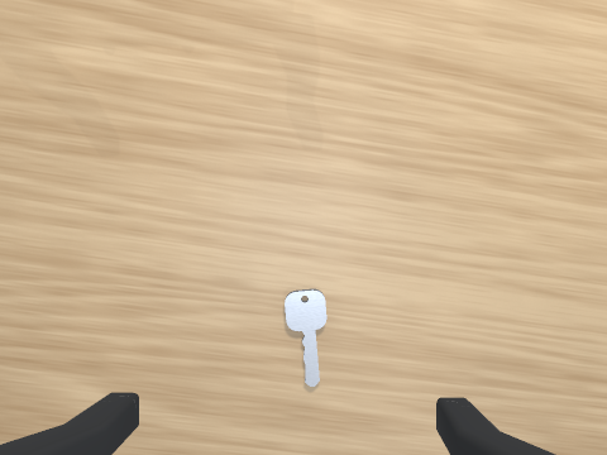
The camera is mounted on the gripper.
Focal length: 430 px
the key at x=307, y=324 camera range:
23.8 centimeters
point x=443, y=326 depth estimate:
24.2 centimeters
point x=266, y=402 depth (from camera):
24.6 centimeters
line length the key at x=307, y=324 to point x=24, y=228:
16.1 centimeters
